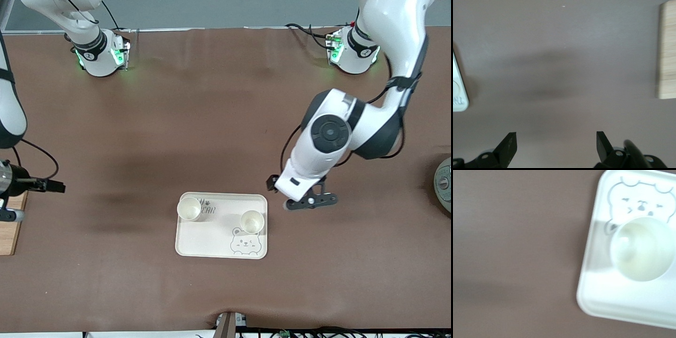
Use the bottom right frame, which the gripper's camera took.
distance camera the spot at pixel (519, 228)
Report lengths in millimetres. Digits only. 336
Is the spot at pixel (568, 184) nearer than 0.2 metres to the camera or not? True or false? False.
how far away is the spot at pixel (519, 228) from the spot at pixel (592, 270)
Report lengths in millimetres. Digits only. 124
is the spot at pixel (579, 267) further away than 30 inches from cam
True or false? False.
